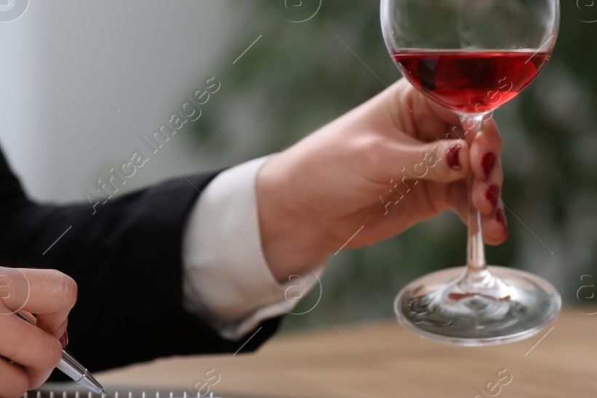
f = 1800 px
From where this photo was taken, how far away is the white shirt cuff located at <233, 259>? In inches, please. Approx. 36.5 in
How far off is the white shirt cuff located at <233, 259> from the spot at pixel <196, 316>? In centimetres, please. Approx. 3.4 cm
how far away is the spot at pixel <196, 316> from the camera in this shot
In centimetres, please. Approx. 92.0 cm
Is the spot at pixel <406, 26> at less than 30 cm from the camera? No
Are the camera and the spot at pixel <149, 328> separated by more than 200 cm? No
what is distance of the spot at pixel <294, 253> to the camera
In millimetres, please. Approx. 946 mm
